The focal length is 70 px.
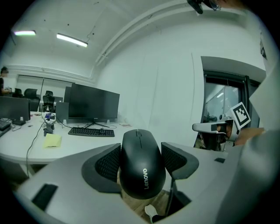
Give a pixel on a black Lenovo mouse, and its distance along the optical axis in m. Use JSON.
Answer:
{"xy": [140, 164], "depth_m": 0.067}

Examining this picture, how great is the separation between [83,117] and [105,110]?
0.278 m

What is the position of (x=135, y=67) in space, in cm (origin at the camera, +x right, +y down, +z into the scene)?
(-9.5, -87.1, 113.6)

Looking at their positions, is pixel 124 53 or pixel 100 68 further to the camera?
pixel 100 68

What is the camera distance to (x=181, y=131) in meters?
0.597

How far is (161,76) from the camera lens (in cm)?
79.2

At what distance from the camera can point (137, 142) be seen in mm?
97

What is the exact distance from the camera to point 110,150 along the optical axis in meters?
0.067

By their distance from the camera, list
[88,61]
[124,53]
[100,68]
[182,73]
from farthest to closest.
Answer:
[100,68] > [88,61] > [124,53] > [182,73]

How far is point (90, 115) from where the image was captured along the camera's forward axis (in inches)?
24.87

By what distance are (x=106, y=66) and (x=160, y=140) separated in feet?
10.433

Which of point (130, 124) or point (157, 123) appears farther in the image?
point (130, 124)

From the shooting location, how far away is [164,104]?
74.5cm

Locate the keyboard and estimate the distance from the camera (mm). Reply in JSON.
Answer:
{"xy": [91, 132], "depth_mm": 516}

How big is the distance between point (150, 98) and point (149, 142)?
2.696 feet

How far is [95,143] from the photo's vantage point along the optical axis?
0.413 m

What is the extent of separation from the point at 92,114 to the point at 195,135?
109.5 centimetres

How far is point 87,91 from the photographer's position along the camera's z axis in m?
0.570

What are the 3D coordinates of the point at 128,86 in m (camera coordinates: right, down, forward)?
(-0.227, -0.489, 1.202)
